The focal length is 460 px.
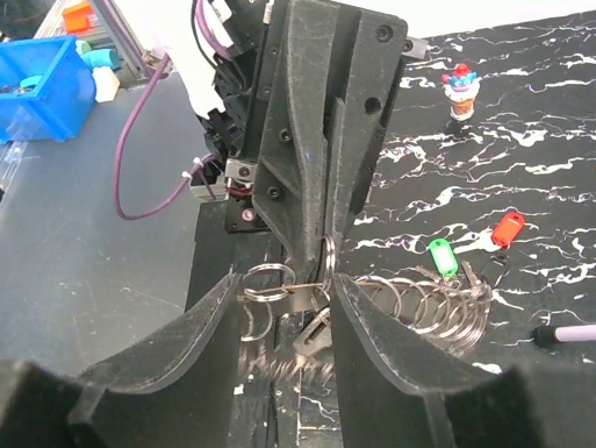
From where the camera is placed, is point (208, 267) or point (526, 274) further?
point (208, 267)

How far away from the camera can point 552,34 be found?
67.9 centimetres

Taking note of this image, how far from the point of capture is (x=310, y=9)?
194mm

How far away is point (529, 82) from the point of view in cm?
63.9

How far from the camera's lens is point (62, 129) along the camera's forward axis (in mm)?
784

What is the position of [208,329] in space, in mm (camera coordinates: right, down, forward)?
(-19, 22, 94)

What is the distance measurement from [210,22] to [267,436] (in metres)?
0.39

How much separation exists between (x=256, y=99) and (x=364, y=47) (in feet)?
0.20

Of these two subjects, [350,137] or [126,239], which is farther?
[126,239]

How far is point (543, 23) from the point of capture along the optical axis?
0.69m

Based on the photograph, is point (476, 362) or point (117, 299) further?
point (117, 299)

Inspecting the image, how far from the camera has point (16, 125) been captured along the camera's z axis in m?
0.80

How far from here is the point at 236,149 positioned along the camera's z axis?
1.778 ft

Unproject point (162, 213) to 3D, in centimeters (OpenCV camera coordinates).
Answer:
(-19.8, -1.5, 66.0)

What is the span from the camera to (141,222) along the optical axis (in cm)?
66.0

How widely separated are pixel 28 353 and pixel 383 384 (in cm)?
64.6

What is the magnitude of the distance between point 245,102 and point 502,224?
1.132ft

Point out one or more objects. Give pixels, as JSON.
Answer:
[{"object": "keyring", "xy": [430, 294]}, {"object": "silver key", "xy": [314, 335]}]
